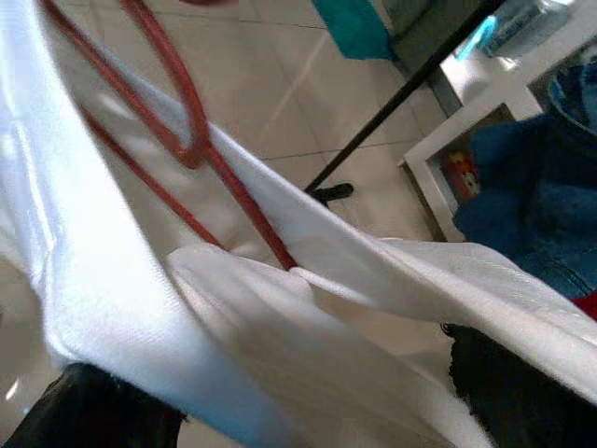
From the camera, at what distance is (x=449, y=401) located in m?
0.081

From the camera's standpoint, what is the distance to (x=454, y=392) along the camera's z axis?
0.089 metres

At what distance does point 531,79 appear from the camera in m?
0.955

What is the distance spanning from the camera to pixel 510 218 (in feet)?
1.814

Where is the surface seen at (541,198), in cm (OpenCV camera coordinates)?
(32.0, -2.8, 49.9)

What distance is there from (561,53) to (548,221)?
2.162 feet

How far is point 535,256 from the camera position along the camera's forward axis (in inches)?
17.92

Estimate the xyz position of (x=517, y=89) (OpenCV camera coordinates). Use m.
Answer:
(0.561, -0.336, 0.973)

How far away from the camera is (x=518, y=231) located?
20.62 inches

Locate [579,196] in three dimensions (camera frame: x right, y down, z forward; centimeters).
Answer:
(33.6, -2.7, 45.3)

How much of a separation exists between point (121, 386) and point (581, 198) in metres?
0.535

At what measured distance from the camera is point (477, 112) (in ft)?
3.509

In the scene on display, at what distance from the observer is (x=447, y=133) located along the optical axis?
3.851 feet

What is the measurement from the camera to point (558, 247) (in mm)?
439
